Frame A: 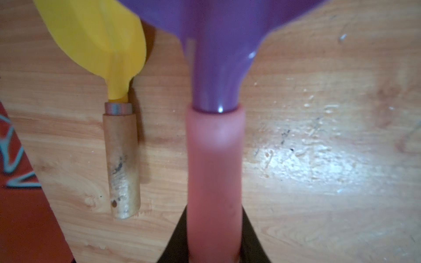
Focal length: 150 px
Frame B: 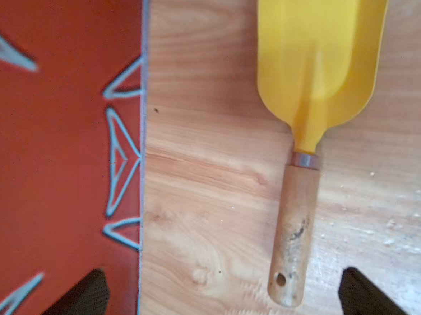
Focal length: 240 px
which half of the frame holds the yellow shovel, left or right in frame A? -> left
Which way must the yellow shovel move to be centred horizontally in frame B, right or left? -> left
